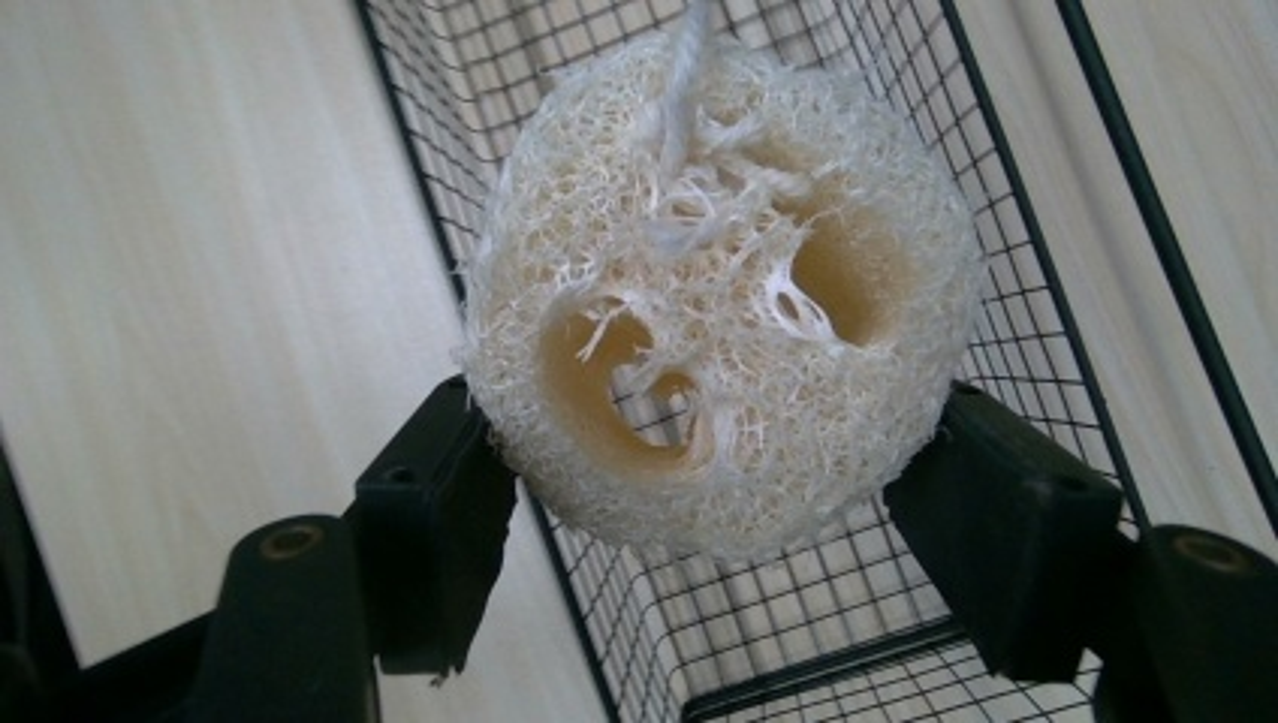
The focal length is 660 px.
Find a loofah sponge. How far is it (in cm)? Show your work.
Location: (739, 281)
Edges: (627, 544), (798, 74)
Apparent span = √((798 − 627)² + (544 − 74)²) = 500 px
Actual span ≈ 5.8 cm
Depth = focal length × actual span ÷ apparent span = 660 × 5.8 ÷ 500 = 7.7 cm
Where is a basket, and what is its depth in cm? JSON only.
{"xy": [815, 637], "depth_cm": 24.6}
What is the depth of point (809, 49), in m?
0.24
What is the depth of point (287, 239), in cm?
26.8
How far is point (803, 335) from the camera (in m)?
0.07
